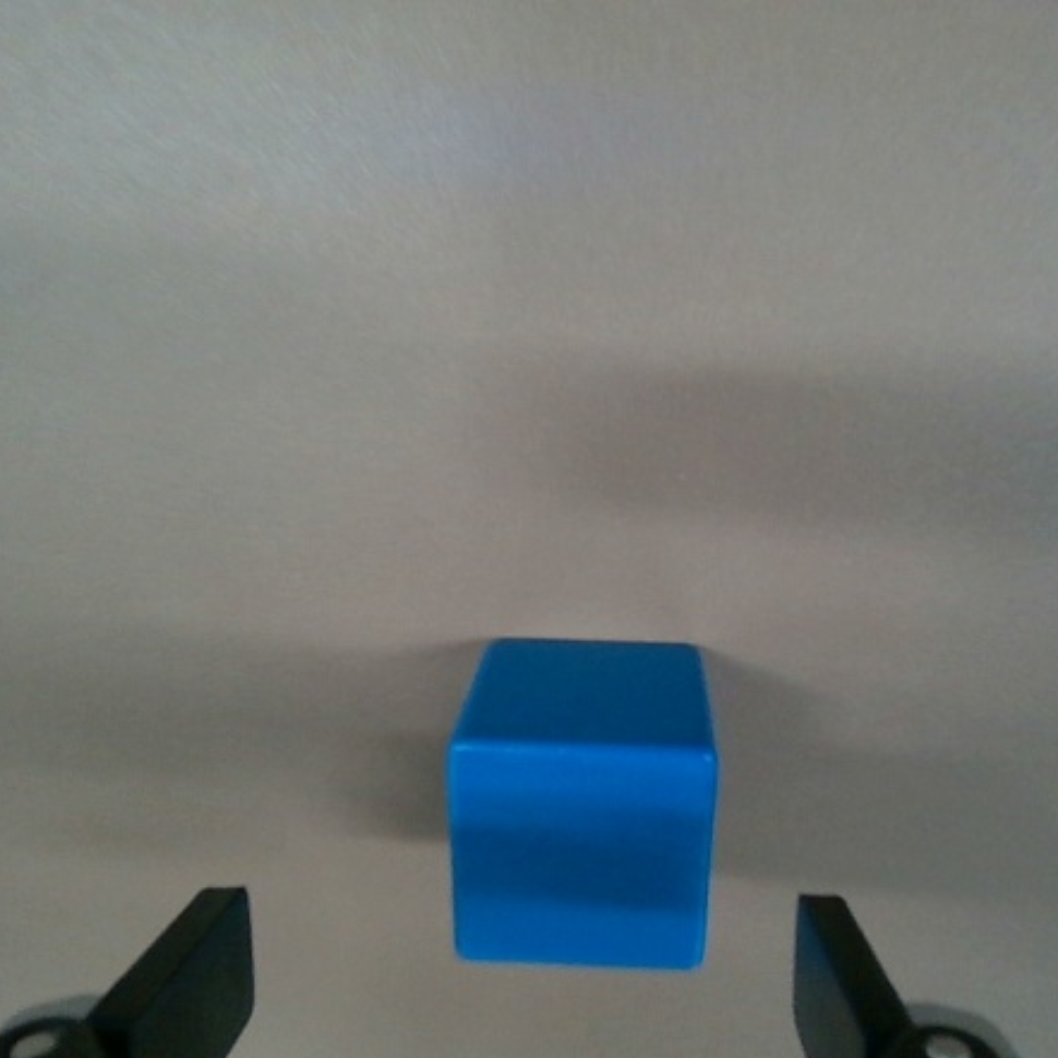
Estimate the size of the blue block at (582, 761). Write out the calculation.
Physical size ≈ 6.5 cm
Opposite edges: (576, 963), (587, 641)
Size in the image = √((587 − 576)² + (963 − 641)²) = 322 px
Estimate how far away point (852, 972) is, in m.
0.122
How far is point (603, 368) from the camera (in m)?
0.188
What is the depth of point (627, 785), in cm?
16.6
